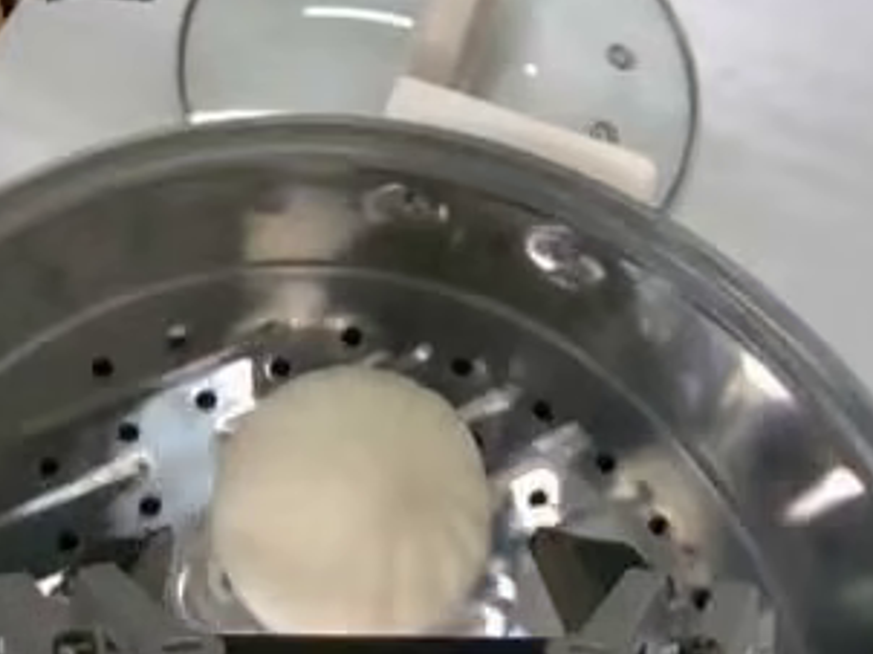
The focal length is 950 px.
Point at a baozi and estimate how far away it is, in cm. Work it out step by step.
Position in the image: (348, 496)
Opposite edges: (212, 499), (492, 499)
Apparent size = 492 - 212 = 280 px
Real size: about 7.4 cm
Distance = focal length * real size / apparent size = 950 * 7.4 / 280 = 25.1 cm
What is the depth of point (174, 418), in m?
0.285
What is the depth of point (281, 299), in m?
0.301
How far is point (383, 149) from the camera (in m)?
0.244
